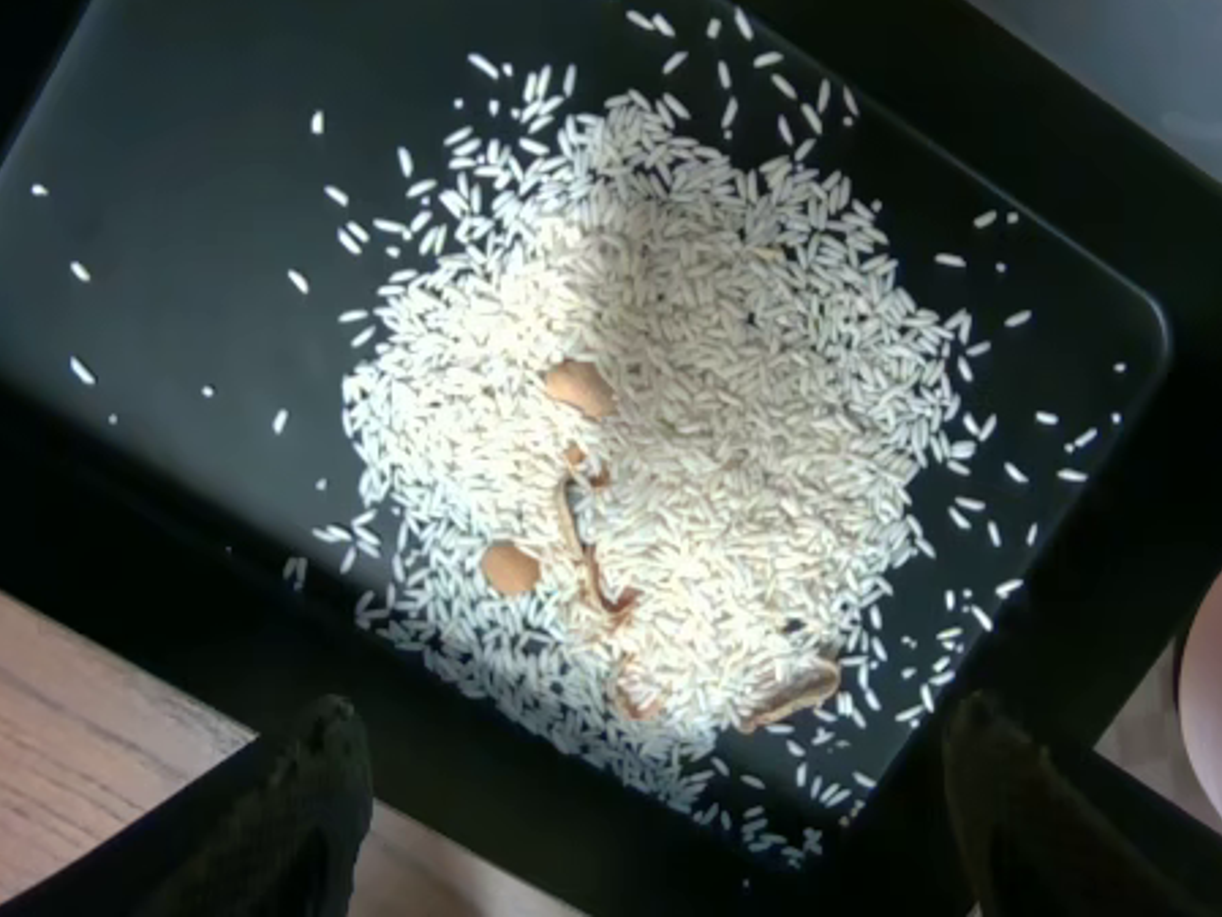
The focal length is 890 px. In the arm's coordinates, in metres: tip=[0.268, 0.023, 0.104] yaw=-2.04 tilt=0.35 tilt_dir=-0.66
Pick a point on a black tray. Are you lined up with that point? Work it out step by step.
Black tray: pixel (47, 183)
Where the gripper would land: (616, 523)
Offset right in the image ≈ -0.126 m
Offset up in the image ≈ 0.075 m
Image right, in the arm's axes = (cos(yaw), sin(yaw)) = (cos(-2.04), sin(-2.04)) = (-0.452, -0.892)
Image up, in the arm's axes = (-sin(yaw), cos(yaw)) = (0.892, -0.452)
Move = offset right × image right + offset up × image up = -0.126 × (-0.452, -0.892) + 0.075 × (0.892, -0.452) = (0.124, 0.078) m
New position = tip + move = (0.268, 0.023) + (0.124, 0.078) = (0.392, 0.101) m
Distance to move = √(0.124² + 0.078²) = 0.146 m
Lined up (within 0.02 m)? 0.146 ≥ 0.02, so no
